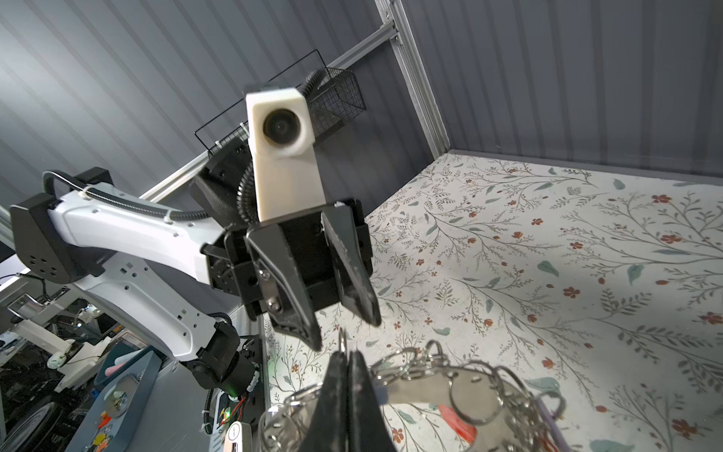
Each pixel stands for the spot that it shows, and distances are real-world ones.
Say how far the spot at pixel 199,92 is from the spot at pixel 297,218.
=> 61.1 cm
which is nearer, the spot at pixel 105,347 or the spot at pixel 199,92
=> the spot at pixel 199,92
From where this photo was taken, how far away is the spot at pixel 297,218?
=> 17.5 cm
For this image, determine the depth of the spot at pixel 609,133.
=> 44.7 cm
Is the spot at pixel 323,232 nearer to the point the photo was taken from than the spot at pixel 428,275? Write 1 for yes and 0 for no.
=> 1
What's the 3D distance the spot at pixel 105,347 to the spot at pixel 323,232?
=> 140.8 cm
Range to the spot at pixel 149,301?
=> 38.3 cm
